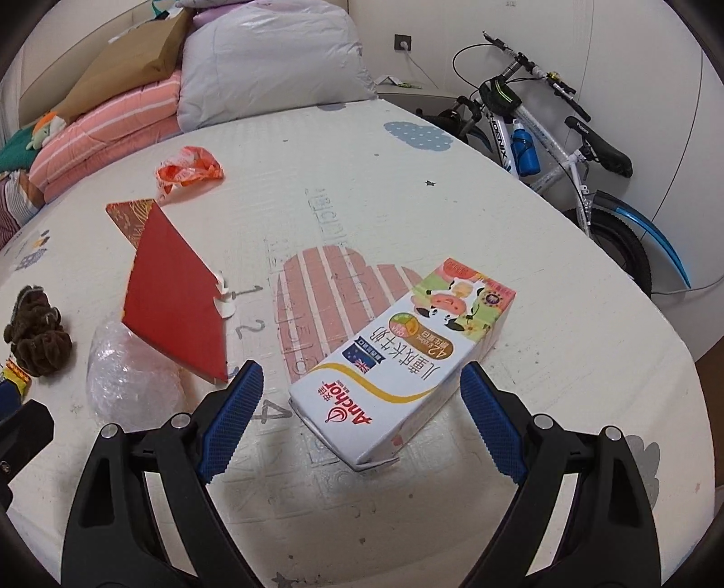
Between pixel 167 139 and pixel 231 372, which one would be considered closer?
pixel 231 372

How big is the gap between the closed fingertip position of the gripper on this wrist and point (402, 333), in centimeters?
2.5

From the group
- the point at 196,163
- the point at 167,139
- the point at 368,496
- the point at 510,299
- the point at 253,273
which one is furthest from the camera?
the point at 167,139

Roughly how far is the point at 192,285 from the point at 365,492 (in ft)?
0.49

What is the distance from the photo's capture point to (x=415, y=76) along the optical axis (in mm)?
1064

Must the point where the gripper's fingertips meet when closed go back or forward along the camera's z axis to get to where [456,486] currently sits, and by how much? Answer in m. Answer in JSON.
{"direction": "back", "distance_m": 0.018}

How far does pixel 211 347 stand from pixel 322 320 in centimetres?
7.4

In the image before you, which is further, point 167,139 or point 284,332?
point 167,139

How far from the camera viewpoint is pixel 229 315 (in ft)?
0.60

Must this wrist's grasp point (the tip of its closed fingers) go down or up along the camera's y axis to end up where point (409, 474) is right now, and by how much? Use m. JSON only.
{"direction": "down", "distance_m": 0.056}

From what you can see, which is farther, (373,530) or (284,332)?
(284,332)

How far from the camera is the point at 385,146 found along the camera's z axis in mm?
374

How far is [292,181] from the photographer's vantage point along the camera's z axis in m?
0.30

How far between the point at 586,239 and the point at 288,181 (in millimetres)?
354

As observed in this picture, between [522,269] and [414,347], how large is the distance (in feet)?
0.49

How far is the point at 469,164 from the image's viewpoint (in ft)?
1.12

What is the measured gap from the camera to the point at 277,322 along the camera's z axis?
180 mm

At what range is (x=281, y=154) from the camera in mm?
362

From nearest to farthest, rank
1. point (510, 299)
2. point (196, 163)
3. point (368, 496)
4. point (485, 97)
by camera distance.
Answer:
point (368, 496) < point (510, 299) < point (196, 163) < point (485, 97)

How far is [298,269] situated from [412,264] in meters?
0.09

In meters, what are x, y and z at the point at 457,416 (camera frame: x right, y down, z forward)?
(0.053, 0.070, 0.137)

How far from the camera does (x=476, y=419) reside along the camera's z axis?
94 millimetres

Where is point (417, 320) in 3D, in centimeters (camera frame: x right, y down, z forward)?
(2.8, 1.5, 13.6)

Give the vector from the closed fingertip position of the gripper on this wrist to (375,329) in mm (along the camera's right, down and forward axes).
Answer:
(6, -18, 6)

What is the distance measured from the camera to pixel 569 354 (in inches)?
6.09

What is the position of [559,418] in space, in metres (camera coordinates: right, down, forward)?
(0.123, 0.079, 0.127)

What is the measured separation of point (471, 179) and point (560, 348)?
0.783 ft
